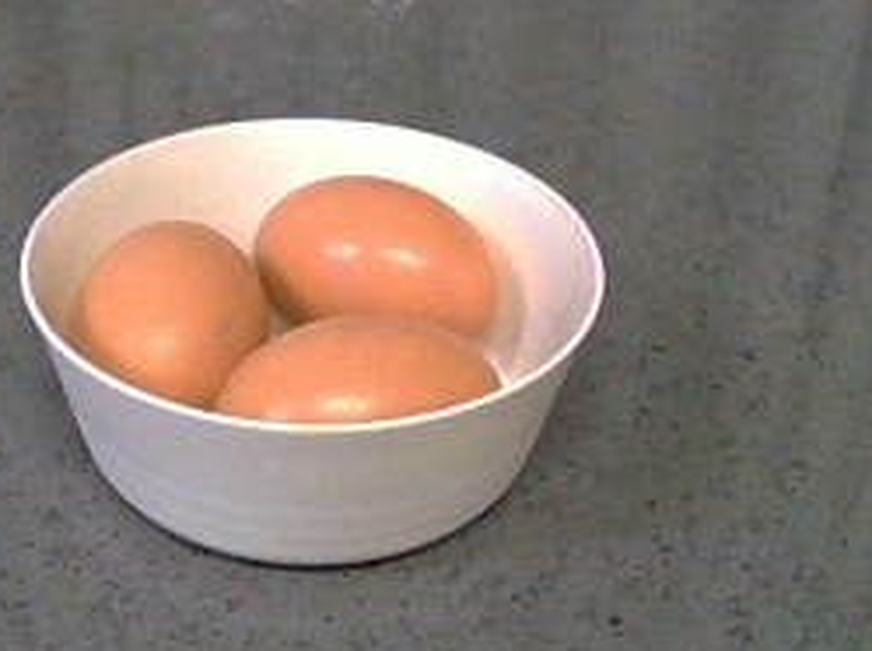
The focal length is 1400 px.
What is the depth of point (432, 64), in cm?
48.9
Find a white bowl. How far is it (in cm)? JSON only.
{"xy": [236, 484], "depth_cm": 25.2}
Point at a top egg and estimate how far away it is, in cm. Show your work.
Location: (351, 239)
Endpoints: (257, 240), (494, 264)
Size in pixels = sqrt((494 - 257)**2 + (264 - 240)**2) = 238 px
Real size ~ 5.3 cm
Depth = focal length * real size / size in pixels = 1400 * 5.3 / 238 = 31.2 cm
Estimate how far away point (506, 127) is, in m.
0.45
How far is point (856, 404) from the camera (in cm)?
32.3
